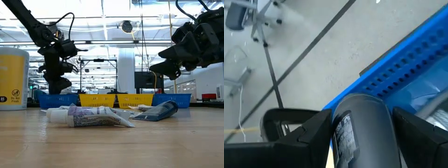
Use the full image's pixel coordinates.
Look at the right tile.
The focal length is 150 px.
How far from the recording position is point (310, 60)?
1.566 metres

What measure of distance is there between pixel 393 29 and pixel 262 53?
187.7 centimetres

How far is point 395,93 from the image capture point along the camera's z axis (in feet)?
0.546

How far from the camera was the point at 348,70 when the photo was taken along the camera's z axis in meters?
1.227

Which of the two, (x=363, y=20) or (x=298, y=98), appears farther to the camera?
(x=298, y=98)

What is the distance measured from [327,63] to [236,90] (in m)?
1.952

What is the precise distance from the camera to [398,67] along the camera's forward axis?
135 millimetres

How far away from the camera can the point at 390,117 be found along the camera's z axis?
0.092 m

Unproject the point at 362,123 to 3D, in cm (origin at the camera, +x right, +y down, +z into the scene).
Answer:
(1.5, 2.2, 8.4)

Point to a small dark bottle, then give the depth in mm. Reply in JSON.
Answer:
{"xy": [360, 126], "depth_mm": 84}

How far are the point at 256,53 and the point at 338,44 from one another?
1.579 metres

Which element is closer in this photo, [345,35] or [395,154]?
[395,154]

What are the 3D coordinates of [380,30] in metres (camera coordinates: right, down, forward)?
(0.332, -0.397, 1.105)

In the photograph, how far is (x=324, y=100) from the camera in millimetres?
1330

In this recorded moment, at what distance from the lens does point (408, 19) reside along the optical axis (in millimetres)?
980

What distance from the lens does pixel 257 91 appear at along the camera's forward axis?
2137 millimetres

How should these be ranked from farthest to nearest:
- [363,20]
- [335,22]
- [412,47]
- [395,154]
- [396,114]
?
1. [335,22]
2. [363,20]
3. [412,47]
4. [396,114]
5. [395,154]

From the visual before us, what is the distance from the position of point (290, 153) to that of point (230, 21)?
2867mm
